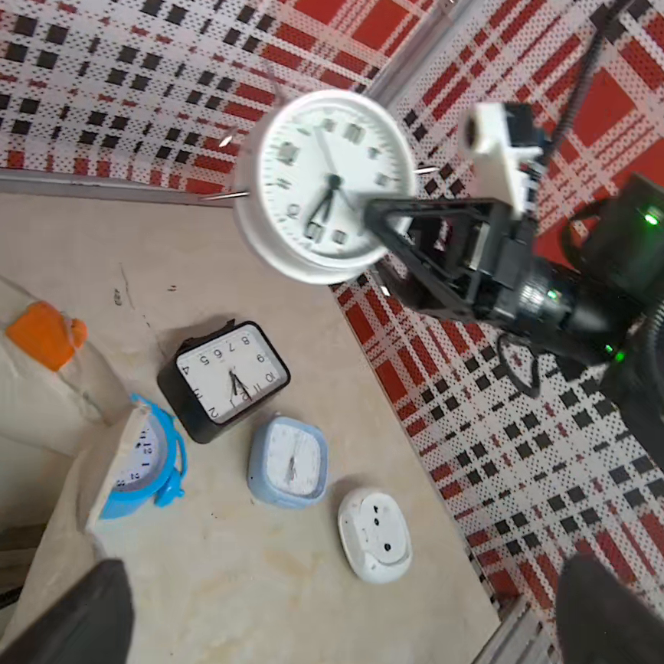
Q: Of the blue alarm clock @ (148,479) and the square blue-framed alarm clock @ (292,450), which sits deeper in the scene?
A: My answer is the square blue-framed alarm clock.
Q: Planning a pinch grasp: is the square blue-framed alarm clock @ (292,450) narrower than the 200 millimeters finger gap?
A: yes
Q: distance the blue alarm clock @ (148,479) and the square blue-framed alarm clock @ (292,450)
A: About 17.5 centimeters, straight-line.
